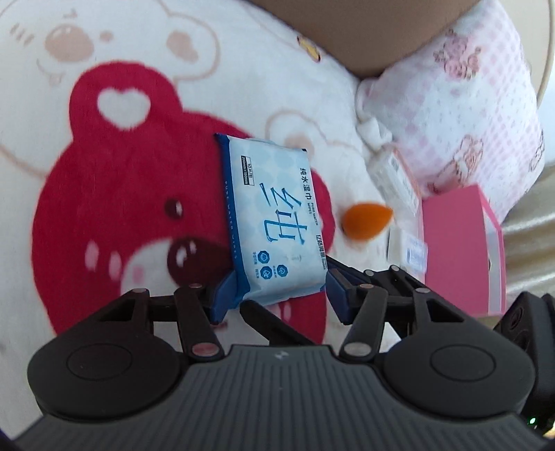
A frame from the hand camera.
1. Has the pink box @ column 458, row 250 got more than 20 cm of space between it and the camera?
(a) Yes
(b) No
a
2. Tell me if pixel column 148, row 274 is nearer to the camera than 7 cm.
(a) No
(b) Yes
a
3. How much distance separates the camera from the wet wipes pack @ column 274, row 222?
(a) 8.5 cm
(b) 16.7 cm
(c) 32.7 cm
b
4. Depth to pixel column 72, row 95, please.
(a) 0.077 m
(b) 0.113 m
b
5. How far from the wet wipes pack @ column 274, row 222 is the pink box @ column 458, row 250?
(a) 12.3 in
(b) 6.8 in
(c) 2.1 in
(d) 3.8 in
a
